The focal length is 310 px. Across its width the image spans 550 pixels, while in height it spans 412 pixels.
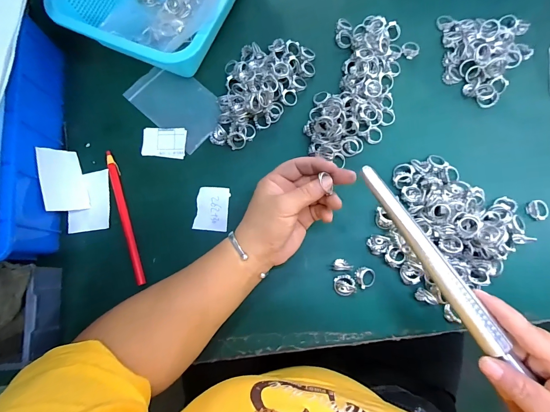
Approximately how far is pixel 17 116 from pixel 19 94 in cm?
2.3

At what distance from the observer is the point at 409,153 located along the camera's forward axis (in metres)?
0.375

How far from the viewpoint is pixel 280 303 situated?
342mm

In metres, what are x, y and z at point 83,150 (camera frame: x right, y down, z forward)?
(-0.241, -0.070, 0.385)

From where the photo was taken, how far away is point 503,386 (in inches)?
9.21

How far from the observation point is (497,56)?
379 millimetres

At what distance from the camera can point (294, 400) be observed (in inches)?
10.23

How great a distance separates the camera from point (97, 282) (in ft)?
1.178

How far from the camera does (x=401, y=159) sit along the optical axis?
0.374 meters

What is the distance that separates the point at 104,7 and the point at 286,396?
1.627 ft

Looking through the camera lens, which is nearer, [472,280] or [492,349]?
[492,349]

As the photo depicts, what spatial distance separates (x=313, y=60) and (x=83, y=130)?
315mm

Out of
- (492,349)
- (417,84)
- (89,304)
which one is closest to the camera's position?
(492,349)

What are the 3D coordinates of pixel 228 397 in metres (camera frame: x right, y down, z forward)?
(-0.037, 0.155, 0.247)

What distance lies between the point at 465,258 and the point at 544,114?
0.222m

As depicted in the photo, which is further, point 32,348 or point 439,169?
point 439,169

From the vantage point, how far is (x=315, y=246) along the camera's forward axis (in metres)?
0.356

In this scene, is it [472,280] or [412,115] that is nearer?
[472,280]

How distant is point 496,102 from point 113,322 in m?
0.502

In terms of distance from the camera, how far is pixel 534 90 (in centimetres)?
39.0

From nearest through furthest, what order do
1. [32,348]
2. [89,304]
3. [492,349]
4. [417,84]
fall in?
[492,349]
[32,348]
[89,304]
[417,84]

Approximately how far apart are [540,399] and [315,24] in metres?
0.462

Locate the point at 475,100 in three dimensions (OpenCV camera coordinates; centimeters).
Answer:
(25.7, -13.6, 39.3)
